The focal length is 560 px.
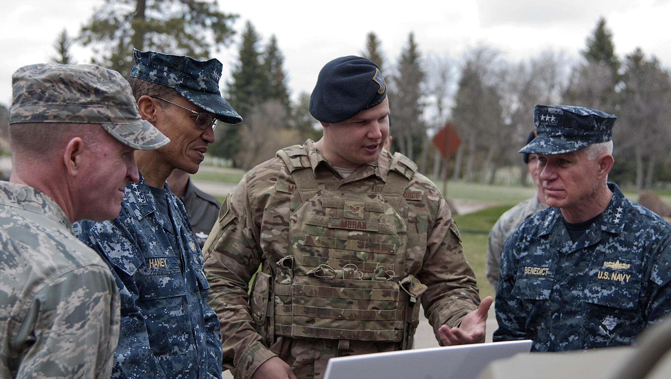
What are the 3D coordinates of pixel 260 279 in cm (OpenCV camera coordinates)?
(-40, 47, 292)

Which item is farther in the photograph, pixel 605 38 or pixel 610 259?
pixel 605 38

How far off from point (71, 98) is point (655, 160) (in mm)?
50896

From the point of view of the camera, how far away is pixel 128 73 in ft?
51.1

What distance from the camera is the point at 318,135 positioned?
5031cm

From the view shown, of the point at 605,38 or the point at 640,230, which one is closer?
the point at 640,230

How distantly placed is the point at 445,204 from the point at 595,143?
850 mm

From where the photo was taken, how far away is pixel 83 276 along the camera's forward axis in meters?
1.36

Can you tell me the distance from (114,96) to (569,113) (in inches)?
91.6

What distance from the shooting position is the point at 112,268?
6.35 ft

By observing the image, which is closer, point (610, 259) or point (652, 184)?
point (610, 259)

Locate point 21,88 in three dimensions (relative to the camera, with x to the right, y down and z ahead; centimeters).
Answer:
(-86, -27, 152)

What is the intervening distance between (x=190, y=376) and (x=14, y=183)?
1.03 meters

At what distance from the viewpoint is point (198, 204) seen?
4547 millimetres

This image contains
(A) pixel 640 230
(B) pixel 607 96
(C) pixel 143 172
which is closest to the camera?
(C) pixel 143 172

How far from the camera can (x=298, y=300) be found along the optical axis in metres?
2.78

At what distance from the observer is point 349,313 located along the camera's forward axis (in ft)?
9.07

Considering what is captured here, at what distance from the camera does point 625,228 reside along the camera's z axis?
2816 millimetres

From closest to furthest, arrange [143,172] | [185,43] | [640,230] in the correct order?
[143,172], [640,230], [185,43]

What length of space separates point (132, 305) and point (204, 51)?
15.4 m

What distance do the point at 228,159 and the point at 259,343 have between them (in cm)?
4732

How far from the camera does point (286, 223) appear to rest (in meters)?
2.88

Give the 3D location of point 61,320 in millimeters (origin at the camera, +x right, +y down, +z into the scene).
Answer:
(-644, 309, 1311)
